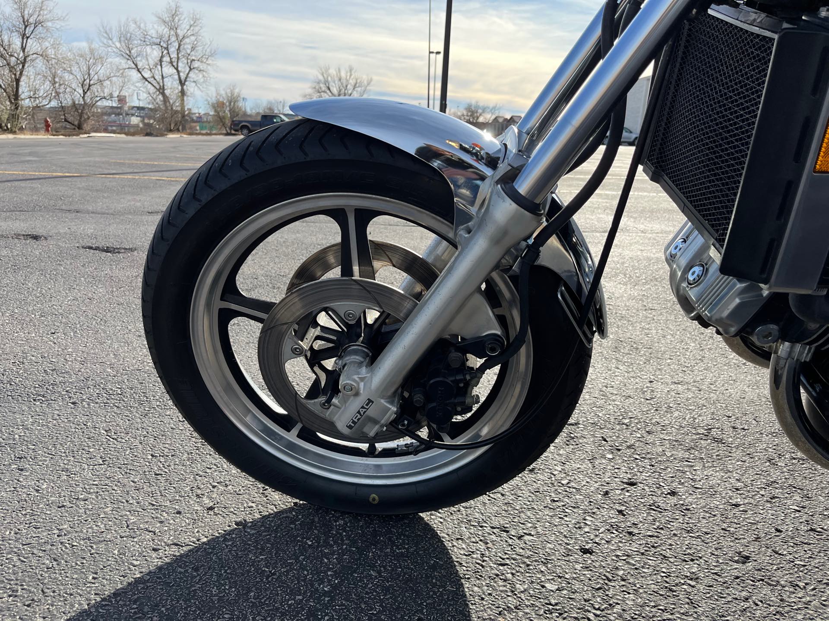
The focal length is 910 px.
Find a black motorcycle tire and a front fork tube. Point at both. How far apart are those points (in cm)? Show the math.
Black motorcycle tire: at (304, 176), depth ≈ 131.0 cm
Front fork tube: at (438, 310), depth ≈ 127.9 cm
Difference across the image ≈ 27.2 cm
Depth difference = 131.0 - 127.9 = 3.1 cm
Total distance = √(difference across the image² + depth difference²) = √(27.2² + 3.1²) = 27.4 cm
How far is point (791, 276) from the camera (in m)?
1.110
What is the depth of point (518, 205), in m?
1.186
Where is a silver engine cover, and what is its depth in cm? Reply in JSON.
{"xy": [709, 284], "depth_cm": 124.8}
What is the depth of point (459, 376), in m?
1.341
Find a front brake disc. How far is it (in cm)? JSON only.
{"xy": [303, 336], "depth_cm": 144.4}
